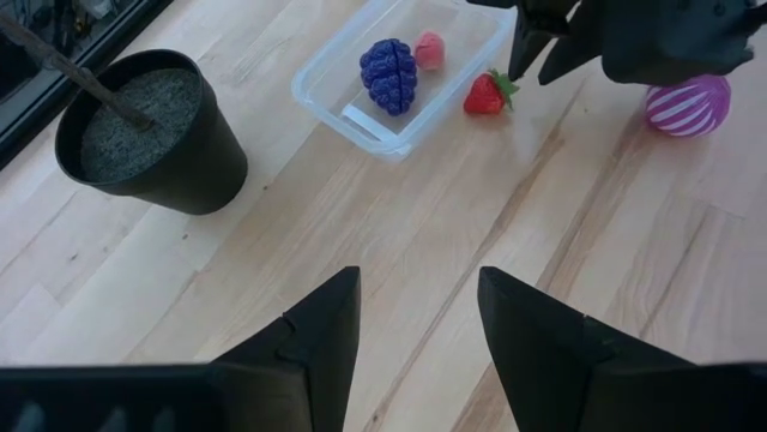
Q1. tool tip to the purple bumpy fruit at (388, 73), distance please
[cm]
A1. 25.1

